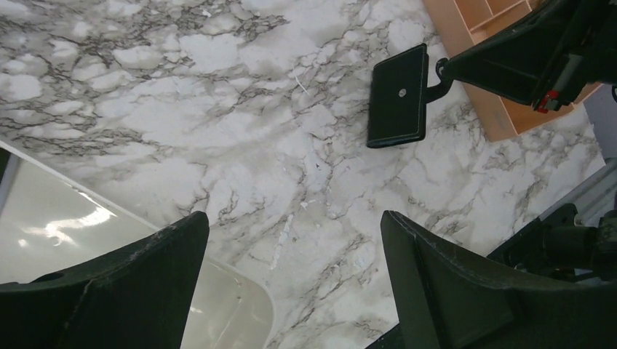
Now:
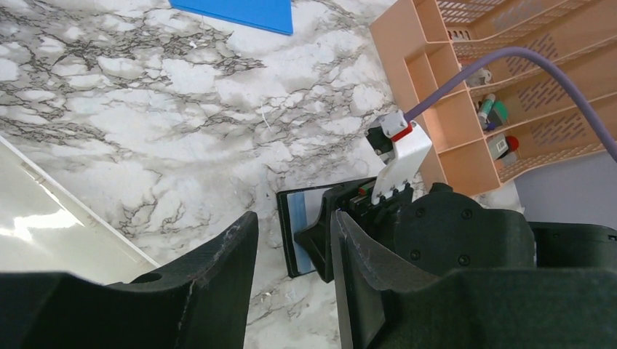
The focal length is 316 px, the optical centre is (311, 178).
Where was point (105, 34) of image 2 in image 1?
[114, 23]
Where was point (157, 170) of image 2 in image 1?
[201, 162]
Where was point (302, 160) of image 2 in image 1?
[346, 120]
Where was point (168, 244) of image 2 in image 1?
[229, 235]
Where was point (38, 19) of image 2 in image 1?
[42, 21]
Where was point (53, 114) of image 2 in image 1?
[86, 124]
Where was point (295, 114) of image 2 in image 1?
[331, 70]
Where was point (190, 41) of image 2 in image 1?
[202, 9]
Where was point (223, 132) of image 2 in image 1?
[258, 107]
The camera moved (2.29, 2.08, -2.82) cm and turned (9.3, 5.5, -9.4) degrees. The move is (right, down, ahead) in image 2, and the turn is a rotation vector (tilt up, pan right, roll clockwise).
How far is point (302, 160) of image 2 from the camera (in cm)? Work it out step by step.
In image 1: (346, 120)
Lens distortion: small
Without the rotation = (346, 120) rotated by (-9.3, -5.5, 9.4) degrees = (320, 176)
Parallax in x = 320 - 302 = 18 px
Pixels from centre = 320 - 311 = 9 px
Depth = (focal length × move right - pixels from centre × move ahead) / parallax = (316 × 2.29 - 9 × (-2.82)) / 18 = (723.64 - (-25.38)) / 18 = 749.02 / 18 = 41.6 cm
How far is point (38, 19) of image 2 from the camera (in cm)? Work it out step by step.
In image 1: (42, 21)
Lens distortion: small
Without the rotation = (42, 21) rotated by (-9.3, -5.5, 9.4) degrees = (36, 27)
Parallax in y = 27 - 19 = 8 px, too small to triangulate
Estimated depth ≈ 29.0 cm
